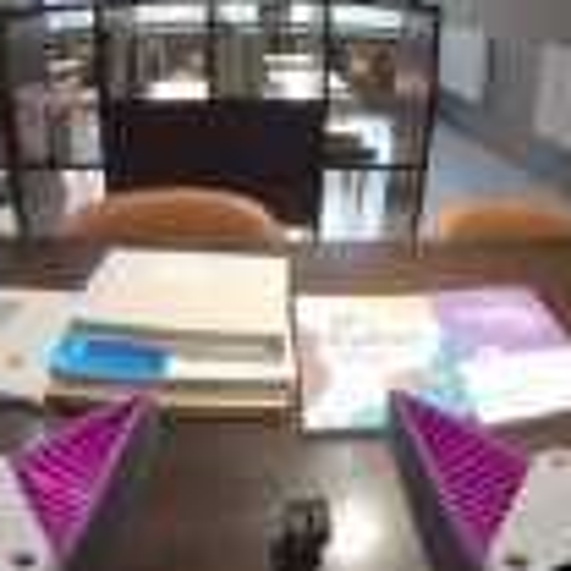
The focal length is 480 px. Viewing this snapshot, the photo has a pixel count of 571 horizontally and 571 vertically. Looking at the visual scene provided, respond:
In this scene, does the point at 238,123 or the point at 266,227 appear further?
the point at 238,123

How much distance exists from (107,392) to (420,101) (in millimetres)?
1595

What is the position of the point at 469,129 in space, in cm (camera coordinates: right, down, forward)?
(204.8, -165.7, 481.9)

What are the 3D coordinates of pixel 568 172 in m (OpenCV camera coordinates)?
(2.214, -0.788, 3.196)

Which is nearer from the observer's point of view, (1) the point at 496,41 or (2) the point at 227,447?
(2) the point at 227,447

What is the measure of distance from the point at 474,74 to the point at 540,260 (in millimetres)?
4331

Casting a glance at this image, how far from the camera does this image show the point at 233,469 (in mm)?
458

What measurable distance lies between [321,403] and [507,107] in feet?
14.37

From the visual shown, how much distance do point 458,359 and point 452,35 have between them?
517.8 centimetres

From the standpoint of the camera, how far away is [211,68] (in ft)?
4.85

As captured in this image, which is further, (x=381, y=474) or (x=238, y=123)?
(x=238, y=123)

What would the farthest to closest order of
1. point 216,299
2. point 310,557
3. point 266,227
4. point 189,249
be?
point 266,227 > point 189,249 > point 216,299 > point 310,557

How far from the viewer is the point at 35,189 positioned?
1829mm

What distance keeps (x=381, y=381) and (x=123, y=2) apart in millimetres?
1511

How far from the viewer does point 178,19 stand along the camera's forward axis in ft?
16.22

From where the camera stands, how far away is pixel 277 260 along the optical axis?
631mm

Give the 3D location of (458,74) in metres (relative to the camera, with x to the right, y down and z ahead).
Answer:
(1.941, -2.256, 4.680)

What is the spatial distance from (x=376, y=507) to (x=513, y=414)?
0.652ft

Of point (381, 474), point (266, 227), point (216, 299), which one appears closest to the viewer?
point (381, 474)

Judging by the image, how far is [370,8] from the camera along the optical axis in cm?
145.7

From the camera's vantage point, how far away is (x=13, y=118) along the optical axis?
1.53 metres

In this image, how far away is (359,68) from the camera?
4.09m

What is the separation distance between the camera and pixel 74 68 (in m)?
3.72
